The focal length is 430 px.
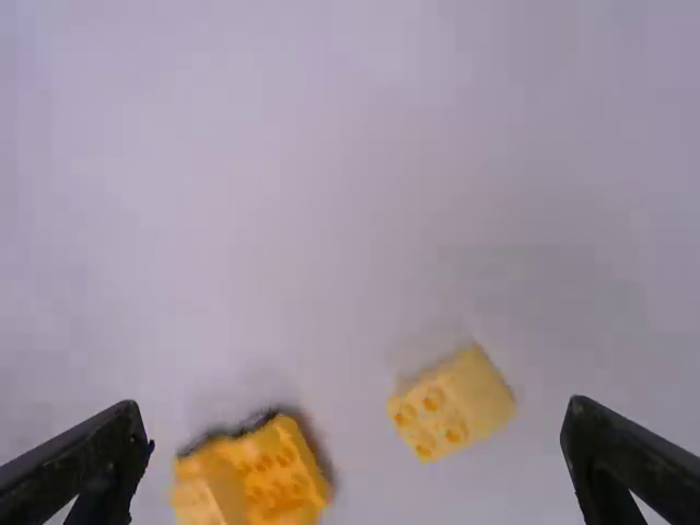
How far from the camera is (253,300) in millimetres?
238

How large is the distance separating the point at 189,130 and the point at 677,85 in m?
0.224

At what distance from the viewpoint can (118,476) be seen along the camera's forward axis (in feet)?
0.281

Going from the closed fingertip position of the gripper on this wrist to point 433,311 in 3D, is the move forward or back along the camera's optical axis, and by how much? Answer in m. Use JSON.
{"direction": "forward", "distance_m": 0.104}

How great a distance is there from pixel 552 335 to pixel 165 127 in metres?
0.230

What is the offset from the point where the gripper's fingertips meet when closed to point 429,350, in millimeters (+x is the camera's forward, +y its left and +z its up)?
(107, -36, -4)

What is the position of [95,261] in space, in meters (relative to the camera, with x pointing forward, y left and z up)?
(0.285, 0.171, 0.004)

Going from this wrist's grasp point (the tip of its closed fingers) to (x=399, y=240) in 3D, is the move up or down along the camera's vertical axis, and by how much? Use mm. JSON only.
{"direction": "up", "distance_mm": 48}

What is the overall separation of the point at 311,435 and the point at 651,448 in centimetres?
19.3

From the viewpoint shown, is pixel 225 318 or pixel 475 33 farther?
pixel 225 318

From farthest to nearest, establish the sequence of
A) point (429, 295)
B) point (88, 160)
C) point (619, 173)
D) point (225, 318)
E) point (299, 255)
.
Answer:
point (88, 160) → point (225, 318) → point (299, 255) → point (429, 295) → point (619, 173)

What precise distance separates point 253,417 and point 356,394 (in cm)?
7.0

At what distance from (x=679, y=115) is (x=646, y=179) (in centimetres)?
2.4

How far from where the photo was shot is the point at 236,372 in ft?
0.822

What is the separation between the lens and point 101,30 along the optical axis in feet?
0.834

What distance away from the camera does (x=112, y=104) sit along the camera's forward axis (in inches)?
10.19

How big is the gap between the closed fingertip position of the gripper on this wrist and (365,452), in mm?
143

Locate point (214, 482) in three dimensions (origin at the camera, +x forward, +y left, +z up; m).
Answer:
(0.224, 0.072, -0.113)

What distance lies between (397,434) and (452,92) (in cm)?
16.3

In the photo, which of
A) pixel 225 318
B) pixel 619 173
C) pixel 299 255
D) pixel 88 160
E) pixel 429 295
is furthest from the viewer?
pixel 88 160

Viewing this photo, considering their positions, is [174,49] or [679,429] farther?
[174,49]

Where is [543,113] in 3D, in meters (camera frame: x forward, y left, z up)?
(0.169, -0.076, 0.061)

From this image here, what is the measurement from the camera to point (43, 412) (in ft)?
1.097

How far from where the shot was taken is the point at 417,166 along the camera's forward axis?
0.192 metres

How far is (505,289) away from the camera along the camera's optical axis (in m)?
0.184

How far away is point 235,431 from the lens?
0.843 ft

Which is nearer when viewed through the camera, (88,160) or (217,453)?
(217,453)
